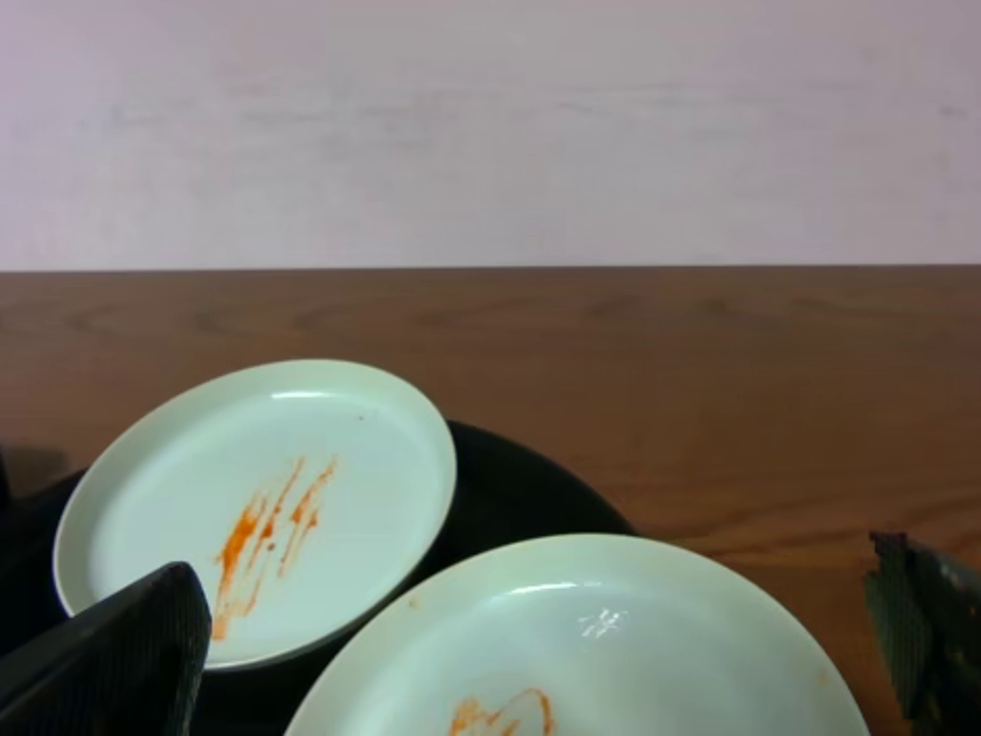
Q: How far is the pale plate at [310, 435] beyond where the jaws currently end, along the gripper axis?
A: Still 24.6 cm.
Q: Gripper needs to go left or right to reach the pale plate at [310, 435]?
A: Going by the photo, left.
